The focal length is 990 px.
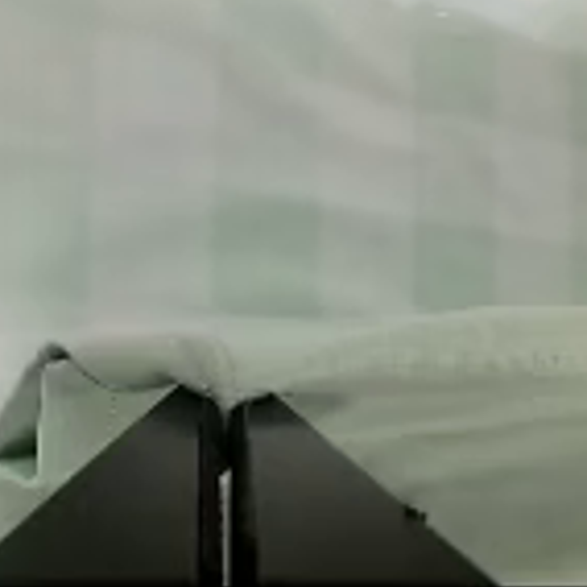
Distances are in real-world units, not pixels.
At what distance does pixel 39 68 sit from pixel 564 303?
21.6 cm

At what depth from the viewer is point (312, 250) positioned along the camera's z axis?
0.321m

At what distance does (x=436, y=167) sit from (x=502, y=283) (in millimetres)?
49

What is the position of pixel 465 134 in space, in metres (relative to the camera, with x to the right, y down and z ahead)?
(0.062, -0.058, 0.363)

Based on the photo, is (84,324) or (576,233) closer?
(84,324)

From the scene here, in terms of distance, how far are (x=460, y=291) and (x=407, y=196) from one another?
0.039 meters

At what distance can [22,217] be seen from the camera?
0.880ft

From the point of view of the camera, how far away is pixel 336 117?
33.2 cm

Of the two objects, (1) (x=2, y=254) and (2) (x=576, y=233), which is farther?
(2) (x=576, y=233)

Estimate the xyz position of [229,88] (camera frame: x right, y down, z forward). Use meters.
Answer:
(-0.020, -0.064, 0.310)

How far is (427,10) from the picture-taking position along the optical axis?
360 millimetres

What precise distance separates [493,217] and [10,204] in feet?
0.592

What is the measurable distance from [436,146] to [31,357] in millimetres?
166

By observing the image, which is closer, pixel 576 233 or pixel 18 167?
pixel 18 167

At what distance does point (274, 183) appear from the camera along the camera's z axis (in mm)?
315

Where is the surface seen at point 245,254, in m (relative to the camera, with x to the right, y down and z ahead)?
(-0.015, -0.012, 0.306)

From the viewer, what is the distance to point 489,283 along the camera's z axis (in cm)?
36.2

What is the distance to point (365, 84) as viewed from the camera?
0.340 metres

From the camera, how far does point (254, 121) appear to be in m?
0.314

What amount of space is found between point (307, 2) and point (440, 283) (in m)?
0.106

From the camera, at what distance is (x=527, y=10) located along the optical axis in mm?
388
